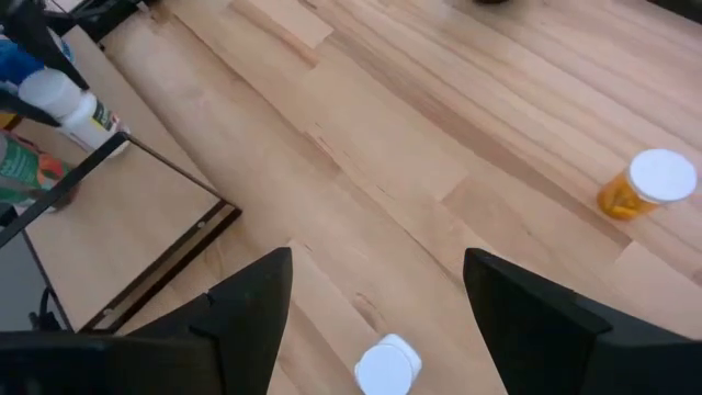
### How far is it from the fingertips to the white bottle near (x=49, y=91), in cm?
roughly 37.3 cm

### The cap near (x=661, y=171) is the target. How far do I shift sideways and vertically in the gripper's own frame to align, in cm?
right by 23.8 cm, then down by 2.1 cm

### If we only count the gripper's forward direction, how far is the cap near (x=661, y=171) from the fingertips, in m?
roughly 0.176 m

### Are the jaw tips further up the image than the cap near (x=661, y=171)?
no

